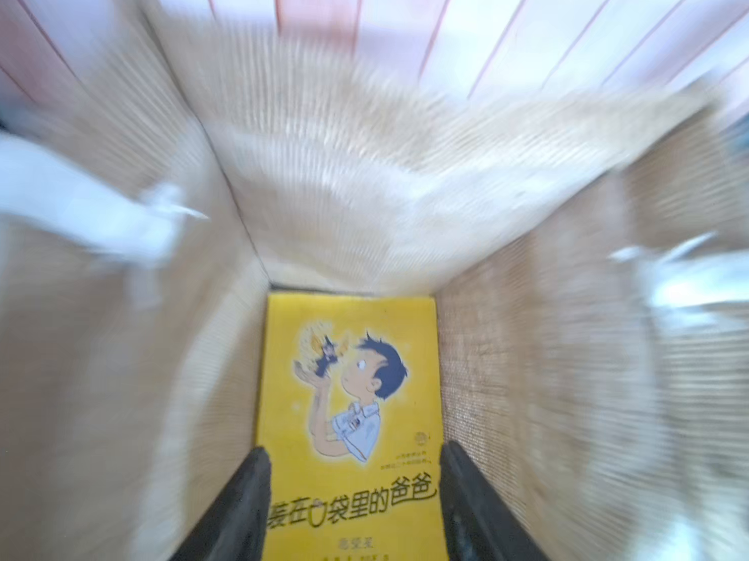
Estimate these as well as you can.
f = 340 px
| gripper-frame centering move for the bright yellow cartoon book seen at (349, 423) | 0.005 m left, 0.133 m down |
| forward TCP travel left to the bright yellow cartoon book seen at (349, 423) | 0.120 m |
